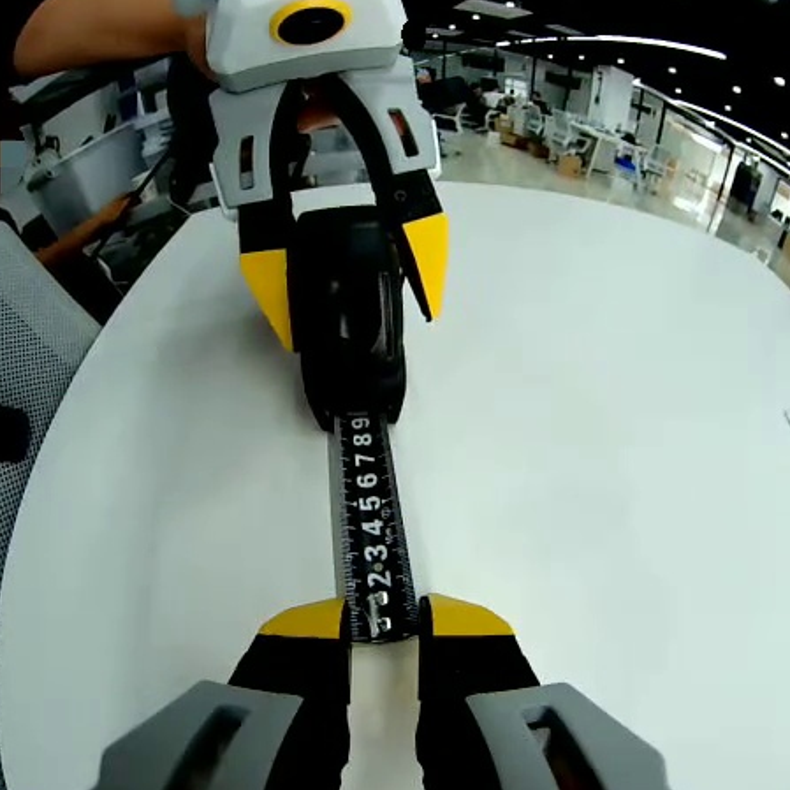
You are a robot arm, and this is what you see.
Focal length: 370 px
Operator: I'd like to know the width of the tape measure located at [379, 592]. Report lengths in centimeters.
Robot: approx. 2.4 centimeters
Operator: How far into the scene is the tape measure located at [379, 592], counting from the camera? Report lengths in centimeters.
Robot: approx. 11.5 centimeters
